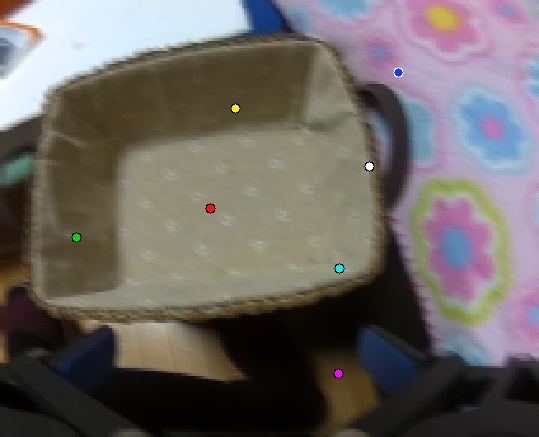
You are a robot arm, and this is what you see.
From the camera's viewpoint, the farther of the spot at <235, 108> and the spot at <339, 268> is the spot at <235, 108>.
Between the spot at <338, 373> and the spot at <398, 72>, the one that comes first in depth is the spot at <398, 72>.
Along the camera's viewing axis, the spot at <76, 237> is 10.3in out.
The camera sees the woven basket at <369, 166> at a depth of 9.1in.
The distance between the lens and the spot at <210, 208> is 12.4in.
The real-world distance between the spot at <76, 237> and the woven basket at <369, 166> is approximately 8.6in.
